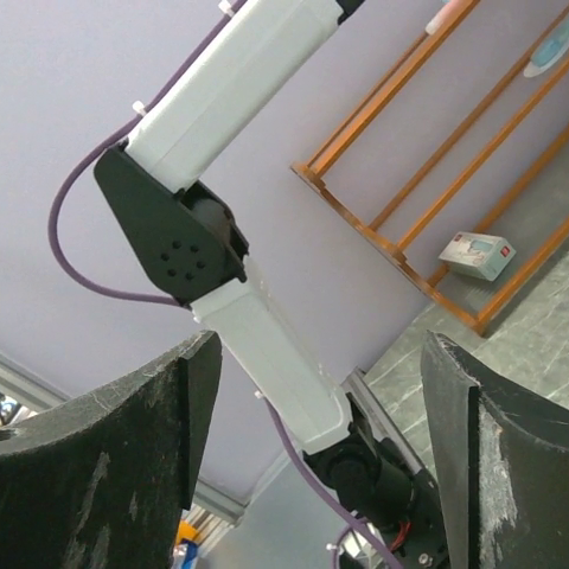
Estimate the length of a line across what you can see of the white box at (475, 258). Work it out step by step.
Actual size ≈ 6.2 cm
Endpoints: (472, 275), (482, 234)
Size in the image = √((482 − 472)² + (275 − 234)²) = 42 px
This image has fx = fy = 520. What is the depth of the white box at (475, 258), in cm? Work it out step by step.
Depth = focal length × actual size / size in the image = 520 × 6.2 / 42 = 76.8 cm
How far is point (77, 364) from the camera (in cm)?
72.8
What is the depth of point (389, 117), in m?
0.75
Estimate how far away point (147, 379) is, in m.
0.11
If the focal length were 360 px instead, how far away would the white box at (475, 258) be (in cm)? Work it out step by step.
Depth = focal length × actual size / size in the image = 360 × 6.2 / 42 = 53.1 cm
